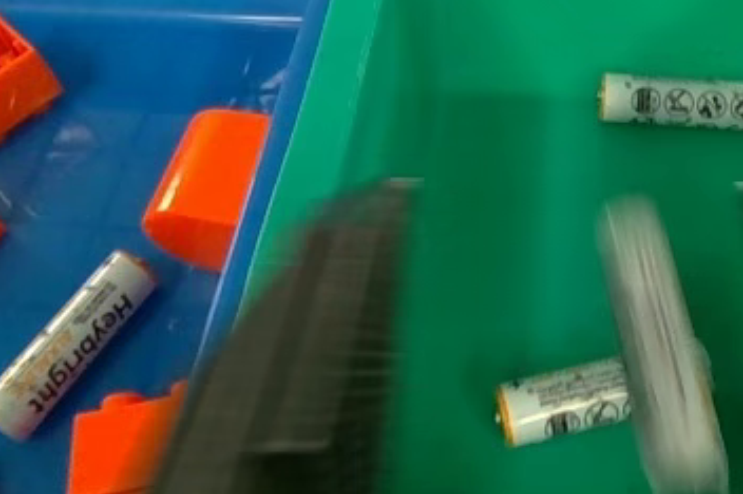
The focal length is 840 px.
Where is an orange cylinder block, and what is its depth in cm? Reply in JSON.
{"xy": [193, 212], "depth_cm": 21.6}
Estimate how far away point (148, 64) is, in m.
0.283
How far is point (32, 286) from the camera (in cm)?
23.9
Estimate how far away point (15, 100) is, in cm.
26.7
